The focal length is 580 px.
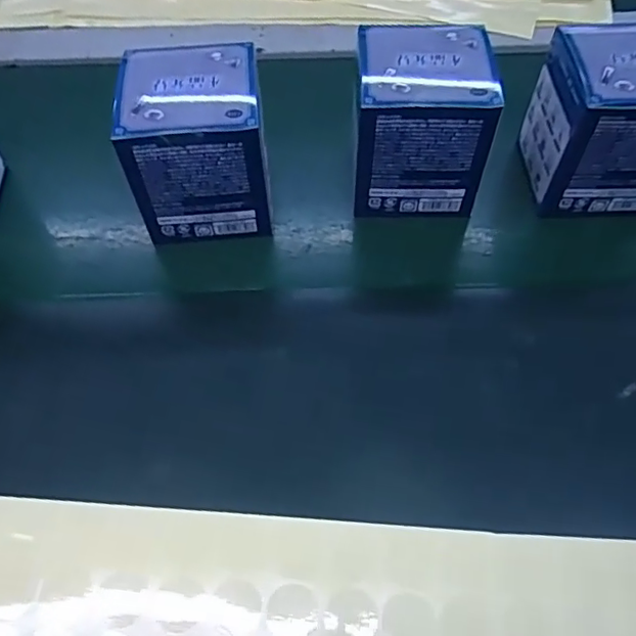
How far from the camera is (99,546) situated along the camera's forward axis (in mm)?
505

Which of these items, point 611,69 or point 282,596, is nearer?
point 282,596

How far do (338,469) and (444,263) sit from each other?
179 millimetres

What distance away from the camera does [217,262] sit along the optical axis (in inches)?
15.60

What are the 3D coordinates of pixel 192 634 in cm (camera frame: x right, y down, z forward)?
(-5.9, 14.8, 27.1)

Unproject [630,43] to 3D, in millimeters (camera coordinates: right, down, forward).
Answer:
(188, -165, 350)

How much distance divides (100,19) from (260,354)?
1.270 feet

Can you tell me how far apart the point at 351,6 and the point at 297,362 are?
14.29 inches

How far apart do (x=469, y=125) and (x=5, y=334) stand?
30.9 cm

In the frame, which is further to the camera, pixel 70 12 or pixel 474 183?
pixel 70 12

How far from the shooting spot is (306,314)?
0.369 meters

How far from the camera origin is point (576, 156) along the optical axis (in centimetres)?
35.6

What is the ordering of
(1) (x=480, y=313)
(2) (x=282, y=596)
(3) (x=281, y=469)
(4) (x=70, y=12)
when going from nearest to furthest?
(2) (x=282, y=596) < (3) (x=281, y=469) < (1) (x=480, y=313) < (4) (x=70, y=12)

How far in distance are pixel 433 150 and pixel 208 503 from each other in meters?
0.240

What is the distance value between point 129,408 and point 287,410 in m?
0.091

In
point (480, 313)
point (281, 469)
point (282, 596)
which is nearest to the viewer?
point (282, 596)

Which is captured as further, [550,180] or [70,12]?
[70,12]

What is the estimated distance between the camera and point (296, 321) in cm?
36.4

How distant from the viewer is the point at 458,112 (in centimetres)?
33.1

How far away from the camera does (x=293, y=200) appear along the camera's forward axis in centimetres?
55.2

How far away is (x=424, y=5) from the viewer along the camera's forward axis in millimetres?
527

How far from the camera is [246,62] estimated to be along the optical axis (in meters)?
0.347

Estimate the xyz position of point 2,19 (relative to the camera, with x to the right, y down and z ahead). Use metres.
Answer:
(-0.289, -0.273, 0.533)
